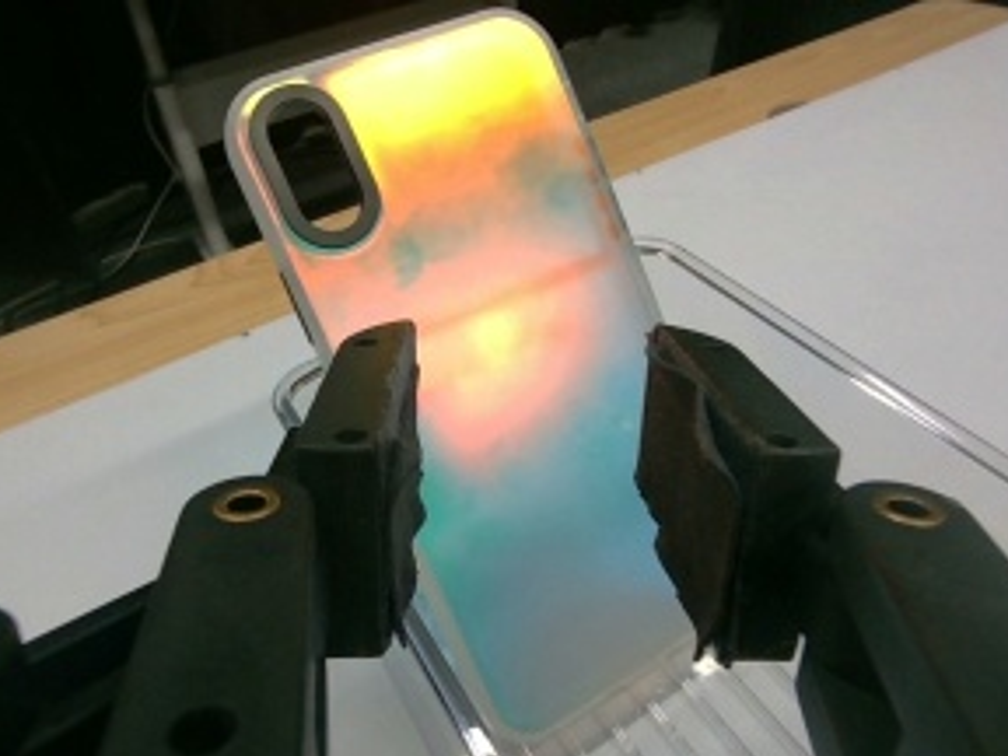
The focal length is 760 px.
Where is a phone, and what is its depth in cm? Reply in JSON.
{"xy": [481, 250], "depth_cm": 16.1}
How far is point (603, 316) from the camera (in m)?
0.170
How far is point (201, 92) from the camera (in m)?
1.461
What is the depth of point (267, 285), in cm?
35.6
